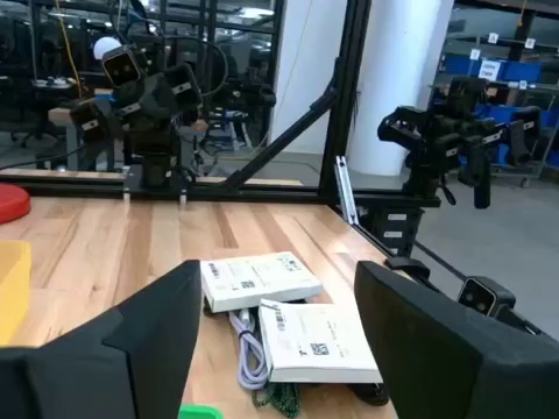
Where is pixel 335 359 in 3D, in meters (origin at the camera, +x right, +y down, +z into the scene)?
(0.043, 0.116, 0.296)

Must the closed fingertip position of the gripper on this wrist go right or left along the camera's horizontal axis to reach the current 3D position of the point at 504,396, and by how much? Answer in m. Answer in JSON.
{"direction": "right", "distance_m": 0.032}

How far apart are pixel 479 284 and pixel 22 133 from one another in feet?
13.70

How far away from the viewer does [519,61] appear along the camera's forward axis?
4448 millimetres

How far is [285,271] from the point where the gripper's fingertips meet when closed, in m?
0.32

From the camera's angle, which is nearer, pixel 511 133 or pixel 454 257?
pixel 511 133

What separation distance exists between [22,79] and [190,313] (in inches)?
169.29

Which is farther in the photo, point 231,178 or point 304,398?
point 231,178

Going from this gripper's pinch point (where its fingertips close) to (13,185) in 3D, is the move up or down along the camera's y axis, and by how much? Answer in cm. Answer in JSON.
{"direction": "up", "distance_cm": 6.3}

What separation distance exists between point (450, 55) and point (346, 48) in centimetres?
439.8

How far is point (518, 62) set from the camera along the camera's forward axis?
4.34 meters

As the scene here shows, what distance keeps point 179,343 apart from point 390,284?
0.164 feet

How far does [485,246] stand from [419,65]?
6.535 ft

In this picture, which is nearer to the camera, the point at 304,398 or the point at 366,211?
the point at 304,398

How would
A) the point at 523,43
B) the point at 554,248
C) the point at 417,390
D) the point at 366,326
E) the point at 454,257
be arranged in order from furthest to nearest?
the point at 523,43
the point at 554,248
the point at 454,257
the point at 366,326
the point at 417,390

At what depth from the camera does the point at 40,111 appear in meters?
3.44

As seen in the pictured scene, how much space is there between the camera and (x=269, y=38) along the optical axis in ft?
12.89

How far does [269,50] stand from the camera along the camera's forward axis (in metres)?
3.96

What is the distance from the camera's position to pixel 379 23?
12.492 ft

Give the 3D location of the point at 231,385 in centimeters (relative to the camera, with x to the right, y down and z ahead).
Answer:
(-4.1, 15.0, 31.5)

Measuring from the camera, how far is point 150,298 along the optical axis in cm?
7.7

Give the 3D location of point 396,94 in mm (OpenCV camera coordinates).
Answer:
(1179, -1166, 3954)

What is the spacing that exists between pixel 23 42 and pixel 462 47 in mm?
4644

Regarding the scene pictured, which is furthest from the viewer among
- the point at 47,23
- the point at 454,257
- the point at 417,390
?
the point at 47,23

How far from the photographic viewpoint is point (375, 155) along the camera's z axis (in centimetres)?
411.3

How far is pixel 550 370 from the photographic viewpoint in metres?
0.05

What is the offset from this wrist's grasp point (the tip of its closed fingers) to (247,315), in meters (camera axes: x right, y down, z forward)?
(-0.033, 0.087, 0.267)
